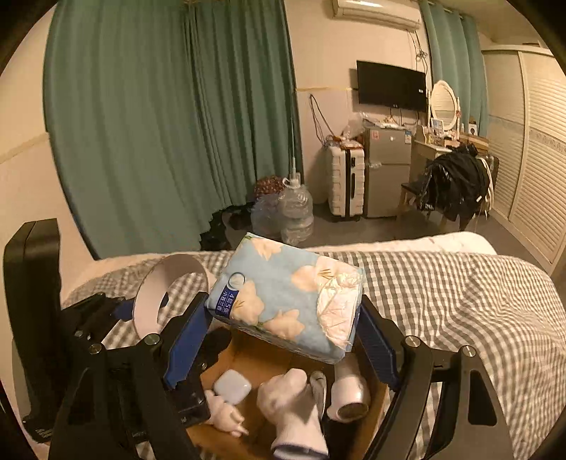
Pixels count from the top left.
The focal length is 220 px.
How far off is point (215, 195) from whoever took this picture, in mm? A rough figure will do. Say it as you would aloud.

Two thousand one hundred two millimetres.

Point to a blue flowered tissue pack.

(286, 301)

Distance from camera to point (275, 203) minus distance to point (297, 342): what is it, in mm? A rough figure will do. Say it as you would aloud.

One thousand six hundred sixty-eight millimetres.

